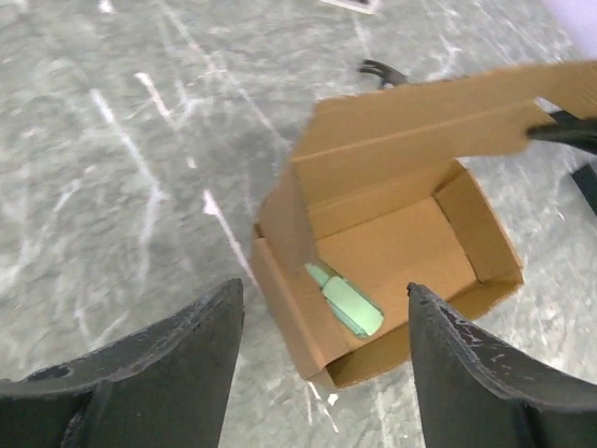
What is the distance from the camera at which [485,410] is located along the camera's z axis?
65 mm

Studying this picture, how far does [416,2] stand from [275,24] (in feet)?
0.67

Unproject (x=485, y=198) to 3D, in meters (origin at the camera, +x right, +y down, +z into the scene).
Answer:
(0.149, -0.020, 0.357)

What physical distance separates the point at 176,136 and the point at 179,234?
82 millimetres

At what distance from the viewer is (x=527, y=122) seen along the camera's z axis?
305 millimetres

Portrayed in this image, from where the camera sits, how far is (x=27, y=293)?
0.29 meters

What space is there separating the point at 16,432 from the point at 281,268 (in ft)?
0.78

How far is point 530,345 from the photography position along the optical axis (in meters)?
0.39

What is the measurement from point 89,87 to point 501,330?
383mm

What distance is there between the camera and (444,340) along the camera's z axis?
92mm

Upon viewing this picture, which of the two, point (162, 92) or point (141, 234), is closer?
point (141, 234)

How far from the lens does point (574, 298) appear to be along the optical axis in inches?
16.88

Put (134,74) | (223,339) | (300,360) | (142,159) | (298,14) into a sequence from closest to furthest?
(223,339)
(300,360)
(142,159)
(134,74)
(298,14)

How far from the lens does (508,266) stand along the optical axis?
1.171ft

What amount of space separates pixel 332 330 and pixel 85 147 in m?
0.21

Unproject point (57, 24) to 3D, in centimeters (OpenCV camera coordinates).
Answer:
(-18.4, -15.3, 37.8)

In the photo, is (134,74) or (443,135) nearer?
(443,135)

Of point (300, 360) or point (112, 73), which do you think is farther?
point (112, 73)

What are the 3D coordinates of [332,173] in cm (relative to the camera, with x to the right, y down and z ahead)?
(2.0, -2.8, 26.1)

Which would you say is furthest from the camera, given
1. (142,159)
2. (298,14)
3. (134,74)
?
(298,14)

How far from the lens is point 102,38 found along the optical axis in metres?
0.39

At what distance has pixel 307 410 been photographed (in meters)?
0.31

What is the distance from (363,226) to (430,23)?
0.31 meters
